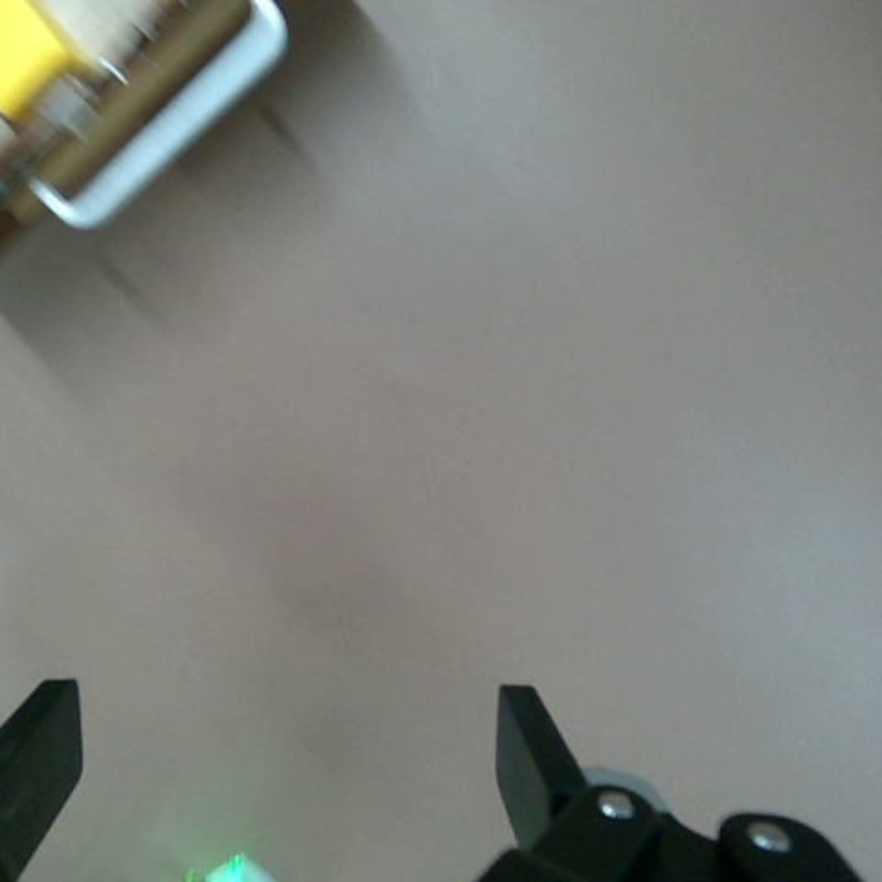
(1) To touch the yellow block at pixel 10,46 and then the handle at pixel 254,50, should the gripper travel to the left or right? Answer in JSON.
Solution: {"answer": "right"}
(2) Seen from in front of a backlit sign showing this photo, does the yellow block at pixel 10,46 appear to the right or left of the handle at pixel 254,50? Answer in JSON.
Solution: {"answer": "left"}
